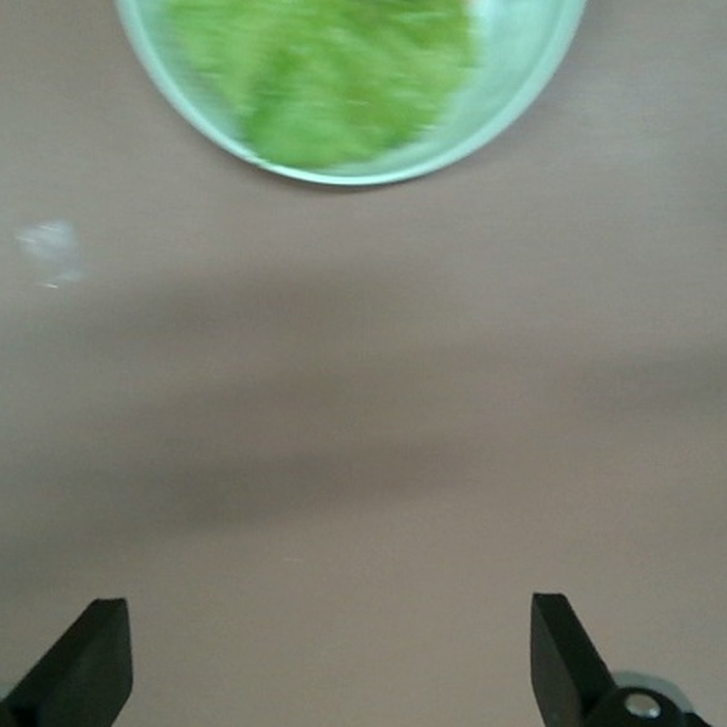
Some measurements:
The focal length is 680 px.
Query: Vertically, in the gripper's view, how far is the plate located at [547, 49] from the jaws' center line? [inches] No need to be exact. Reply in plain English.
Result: Aligning the fingers with the plate located at [547, 49], as seen in the wrist camera, takes a vertical move of 7 in up.
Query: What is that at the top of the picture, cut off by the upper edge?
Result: A pale green round dish with something leafy green in it
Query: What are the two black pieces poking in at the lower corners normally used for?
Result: They are gripper fingers, used for grasping and holding things.
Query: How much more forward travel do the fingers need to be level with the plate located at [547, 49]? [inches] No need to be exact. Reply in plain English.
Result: Along the tool axis, the plate located at [547, 49] sits beyond the tool tip by 6 in.
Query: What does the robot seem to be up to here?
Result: It may be about to handle some food, but the photo alone doesn't make the task clear.
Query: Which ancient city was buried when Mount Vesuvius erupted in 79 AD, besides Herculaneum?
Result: Pompeii
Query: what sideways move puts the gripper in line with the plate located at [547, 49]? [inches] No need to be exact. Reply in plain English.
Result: The left-right offset of the plate located at [547, 49] with respect to the end effector is 3 in to the right.
